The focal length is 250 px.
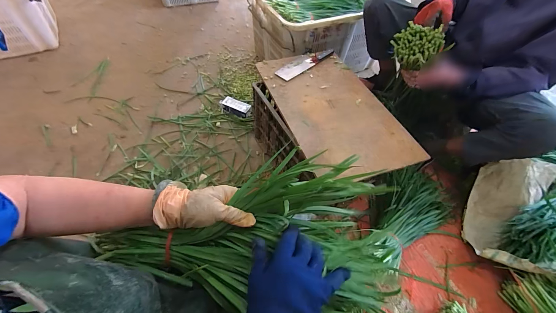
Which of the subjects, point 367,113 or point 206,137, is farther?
point 206,137

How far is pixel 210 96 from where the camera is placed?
1.221 meters

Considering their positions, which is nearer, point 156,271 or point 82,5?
point 156,271

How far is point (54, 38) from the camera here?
132.5 cm

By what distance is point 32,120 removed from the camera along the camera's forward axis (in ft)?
3.630

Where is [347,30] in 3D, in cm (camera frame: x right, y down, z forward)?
(31.2, -56.4, 111.8)

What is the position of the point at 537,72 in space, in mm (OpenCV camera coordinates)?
(757, -246, 726)

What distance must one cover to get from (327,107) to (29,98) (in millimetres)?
1387

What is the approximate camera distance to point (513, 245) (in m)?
0.802

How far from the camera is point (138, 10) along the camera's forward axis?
1689 mm

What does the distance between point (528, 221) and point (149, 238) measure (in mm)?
1058

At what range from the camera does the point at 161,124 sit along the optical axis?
1104 mm

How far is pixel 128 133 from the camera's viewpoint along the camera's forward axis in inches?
42.08

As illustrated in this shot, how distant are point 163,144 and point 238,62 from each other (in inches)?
25.47

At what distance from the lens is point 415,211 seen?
0.846 m

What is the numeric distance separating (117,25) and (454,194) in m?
2.012

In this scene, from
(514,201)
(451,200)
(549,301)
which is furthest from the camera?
(451,200)

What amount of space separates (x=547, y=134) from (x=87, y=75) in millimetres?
1792

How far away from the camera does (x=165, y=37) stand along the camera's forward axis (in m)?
1.490

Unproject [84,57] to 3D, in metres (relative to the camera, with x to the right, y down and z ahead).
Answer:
(-1.048, -0.533, 1.344)

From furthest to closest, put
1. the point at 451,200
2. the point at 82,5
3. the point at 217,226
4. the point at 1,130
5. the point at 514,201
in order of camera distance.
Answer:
1. the point at 82,5
2. the point at 1,130
3. the point at 451,200
4. the point at 514,201
5. the point at 217,226

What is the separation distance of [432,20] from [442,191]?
24.89 inches

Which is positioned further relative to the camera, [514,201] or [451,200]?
[451,200]
